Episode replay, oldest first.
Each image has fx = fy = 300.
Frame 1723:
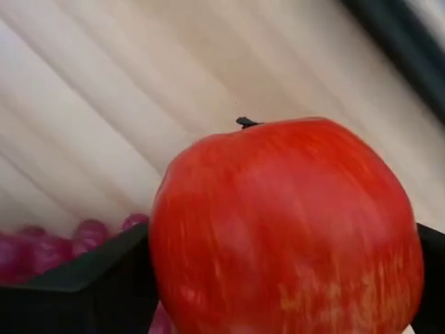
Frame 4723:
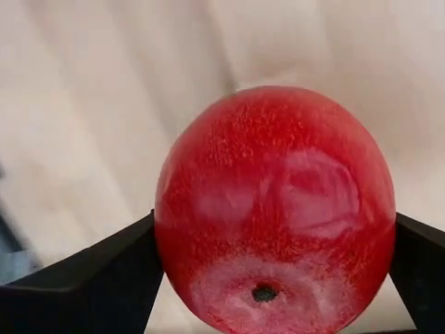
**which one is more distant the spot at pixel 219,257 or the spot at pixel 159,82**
Probably the spot at pixel 159,82.

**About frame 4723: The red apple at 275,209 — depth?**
Approximately 7.1 cm.

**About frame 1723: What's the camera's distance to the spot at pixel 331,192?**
7.0 cm or so.

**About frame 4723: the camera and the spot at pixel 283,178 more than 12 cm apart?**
no

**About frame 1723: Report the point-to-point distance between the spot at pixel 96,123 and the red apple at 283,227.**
Roughly 14.1 cm.

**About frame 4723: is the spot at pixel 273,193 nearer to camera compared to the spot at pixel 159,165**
yes

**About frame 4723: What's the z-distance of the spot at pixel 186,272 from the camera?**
I'd estimate 8.3 cm.

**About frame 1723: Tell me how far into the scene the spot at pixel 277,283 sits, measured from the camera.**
Depth: 6.5 cm.

